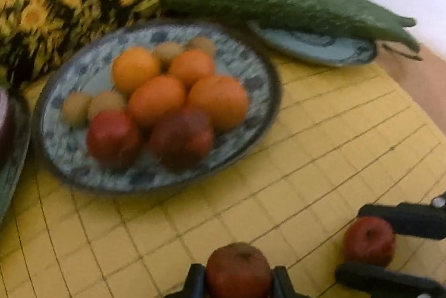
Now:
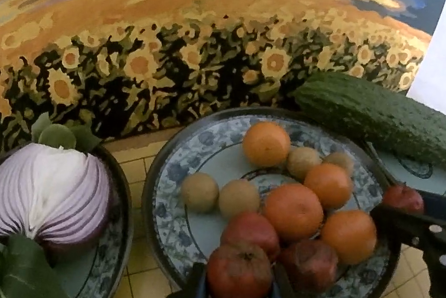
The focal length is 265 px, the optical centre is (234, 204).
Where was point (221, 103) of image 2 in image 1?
[109, 27]
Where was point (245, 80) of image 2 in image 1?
[123, 3]
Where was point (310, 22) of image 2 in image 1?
out of view
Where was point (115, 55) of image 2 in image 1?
[12, 16]
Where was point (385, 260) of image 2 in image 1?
[268, 104]
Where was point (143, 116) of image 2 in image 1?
[45, 57]
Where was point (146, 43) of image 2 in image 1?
out of view
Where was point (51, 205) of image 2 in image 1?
out of view
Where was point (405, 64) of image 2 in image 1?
out of view
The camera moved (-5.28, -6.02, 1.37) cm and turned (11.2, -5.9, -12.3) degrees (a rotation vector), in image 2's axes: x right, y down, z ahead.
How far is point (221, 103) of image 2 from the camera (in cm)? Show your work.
Match in image 1: (109, 27)
Lens distortion: too large to triangulate
Estimated depth ~ 21.7 cm
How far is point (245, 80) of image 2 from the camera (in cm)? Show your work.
Match in image 1: (123, 3)
Lens distortion: too large to triangulate
Estimated depth ~ 20.6 cm
